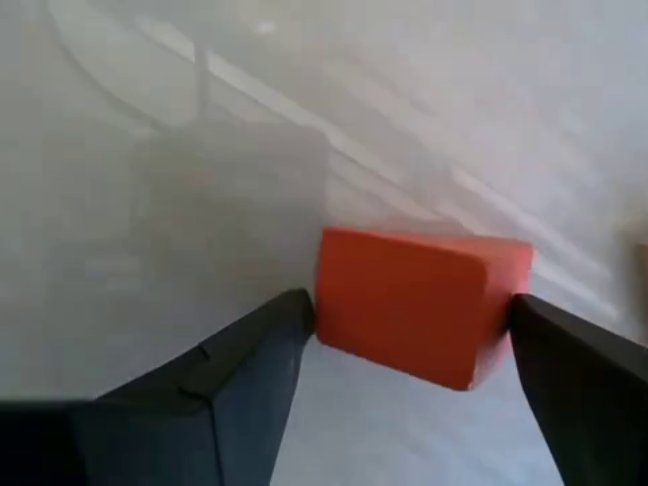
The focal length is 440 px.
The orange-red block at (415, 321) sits 95 millimetres from the camera.
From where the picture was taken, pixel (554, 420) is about 84 millimetres away.
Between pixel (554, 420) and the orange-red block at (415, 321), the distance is 34 millimetres.
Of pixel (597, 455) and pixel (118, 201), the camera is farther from pixel (118, 201).
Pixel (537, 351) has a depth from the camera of 89 millimetres.
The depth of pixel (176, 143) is 108 millimetres.
